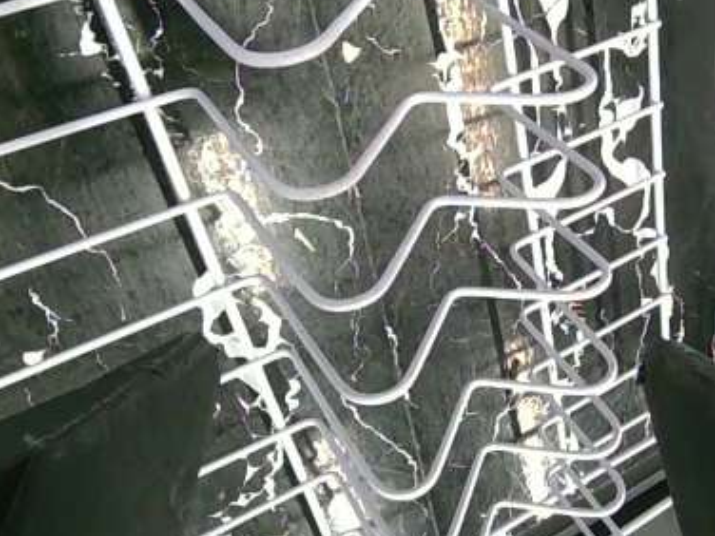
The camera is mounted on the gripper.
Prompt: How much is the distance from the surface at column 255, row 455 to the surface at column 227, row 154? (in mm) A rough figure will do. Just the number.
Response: 117

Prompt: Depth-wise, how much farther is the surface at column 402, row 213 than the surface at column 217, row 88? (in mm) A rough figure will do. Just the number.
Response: 42

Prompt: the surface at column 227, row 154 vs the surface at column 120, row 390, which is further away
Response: surface at column 227, row 154

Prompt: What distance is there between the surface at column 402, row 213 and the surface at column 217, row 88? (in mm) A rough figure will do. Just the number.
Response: 80

